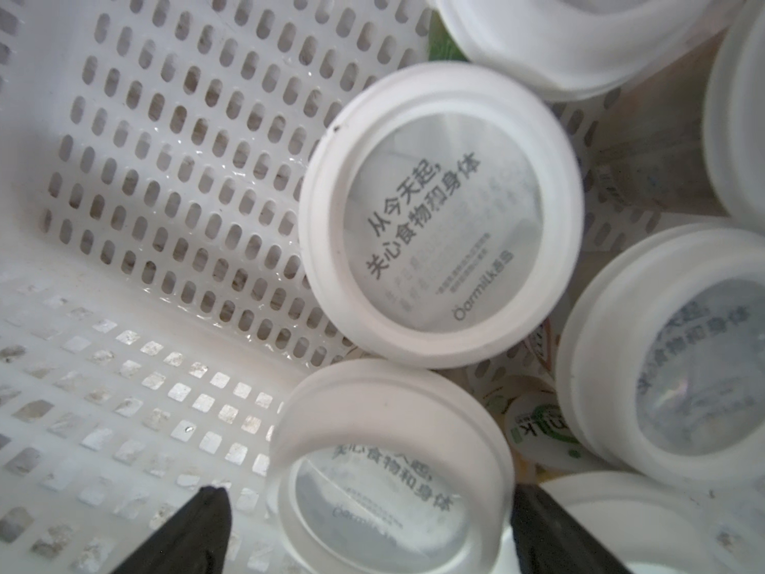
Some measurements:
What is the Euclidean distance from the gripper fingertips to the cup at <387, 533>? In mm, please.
12 millimetres away.
